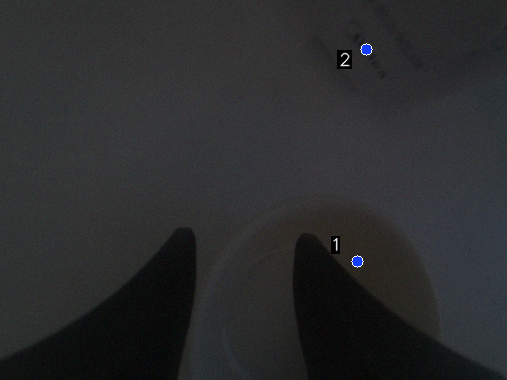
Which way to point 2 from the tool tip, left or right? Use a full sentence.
For alignment with point 2, the direction of travel is right.
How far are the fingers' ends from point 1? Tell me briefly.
The separation between the fingertips and point 1 measures 12.3 cm.
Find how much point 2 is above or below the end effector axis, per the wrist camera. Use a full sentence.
Aligning the fingers with point 2, as seen in the wrist camera, takes a vertical move of 6.2 cm up.
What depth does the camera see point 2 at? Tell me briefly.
The picture puts point 2 at a depth of 22.1 cm.
